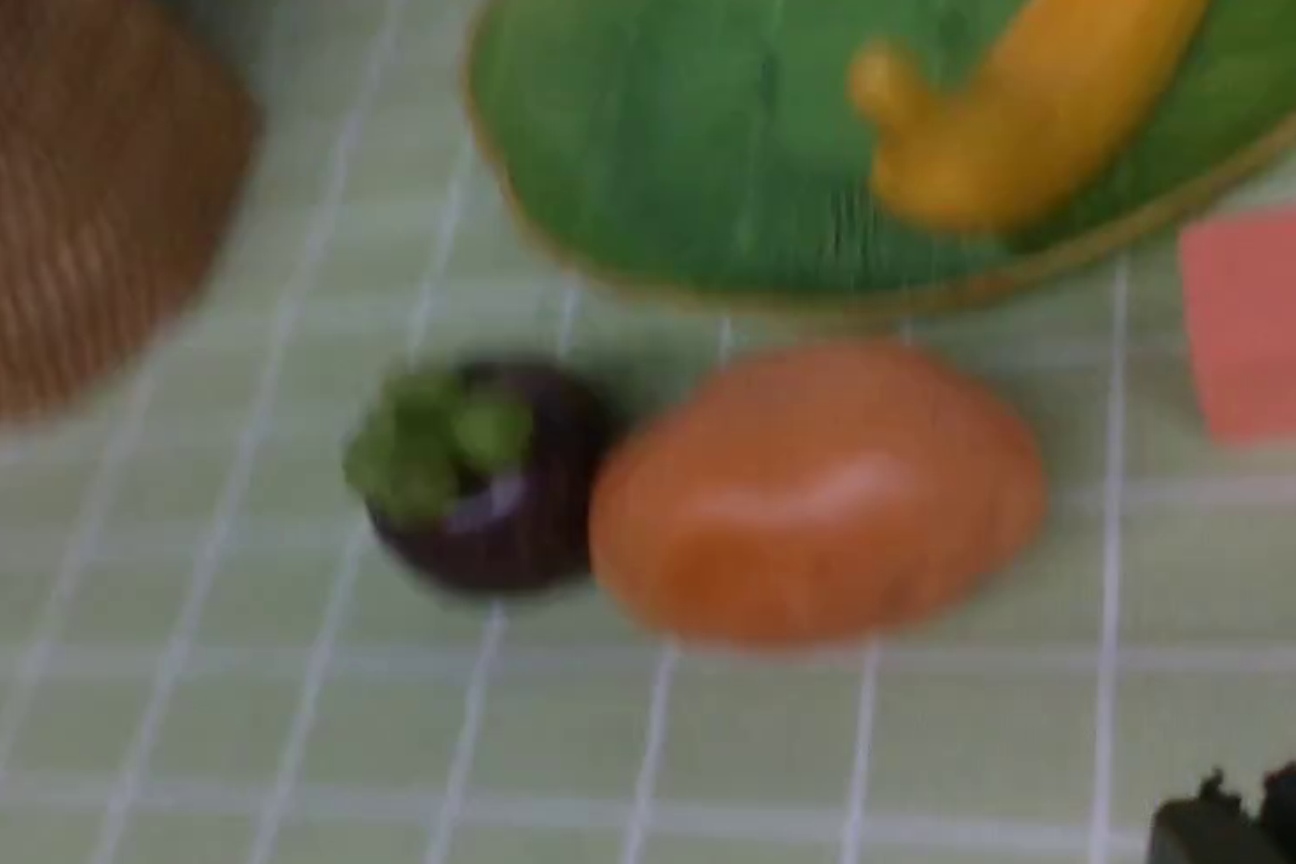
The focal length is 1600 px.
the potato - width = 6.1 cm
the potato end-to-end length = 9.1 cm
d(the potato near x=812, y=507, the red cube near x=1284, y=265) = 10.0 cm
